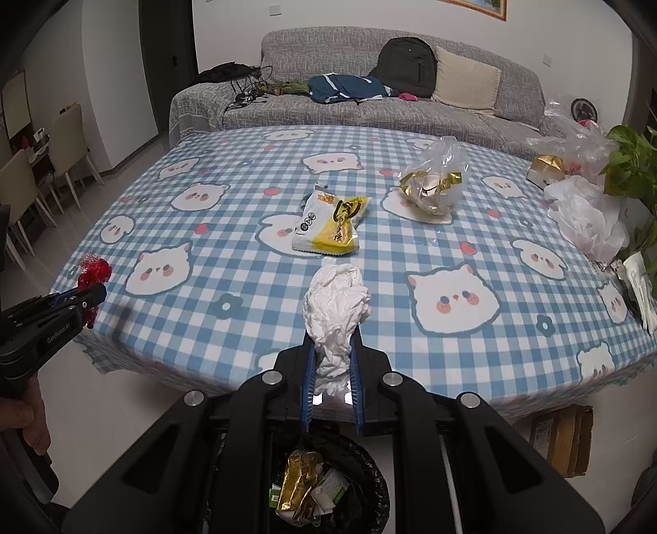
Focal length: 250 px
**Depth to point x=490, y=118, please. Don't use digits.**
one hundred five centimetres

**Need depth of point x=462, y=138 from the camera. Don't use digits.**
eighty-seven centimetres

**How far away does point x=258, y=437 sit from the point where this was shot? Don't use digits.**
five centimetres

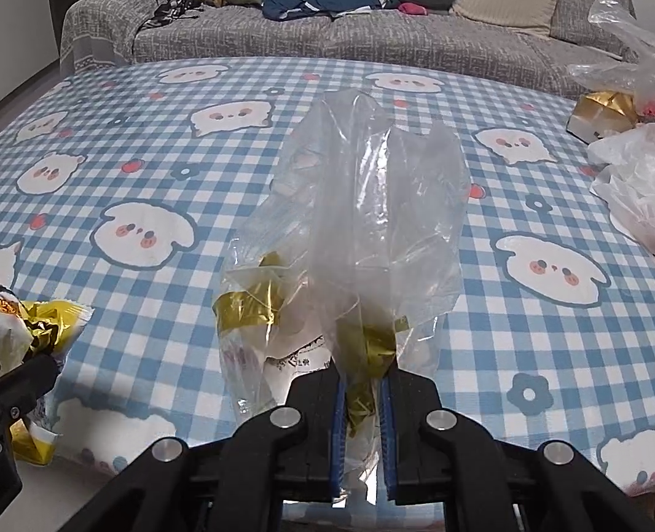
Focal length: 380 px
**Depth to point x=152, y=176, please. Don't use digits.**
thirty-four centimetres

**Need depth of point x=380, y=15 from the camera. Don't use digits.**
one hundred centimetres

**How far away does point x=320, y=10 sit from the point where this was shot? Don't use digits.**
one hundred centimetres

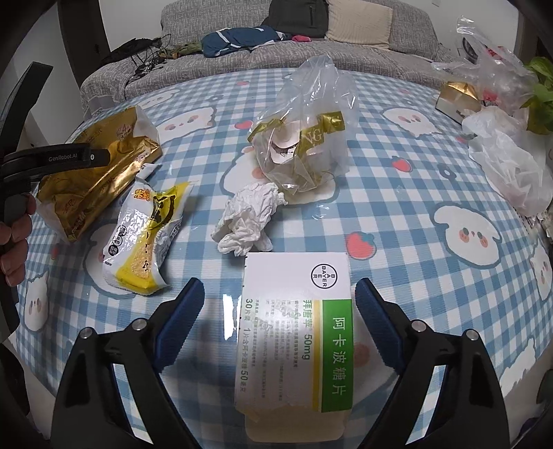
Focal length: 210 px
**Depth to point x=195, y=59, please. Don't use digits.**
seventy centimetres

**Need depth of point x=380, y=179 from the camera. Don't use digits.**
eighteen centimetres

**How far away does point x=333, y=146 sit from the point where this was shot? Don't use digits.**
fifteen centimetres

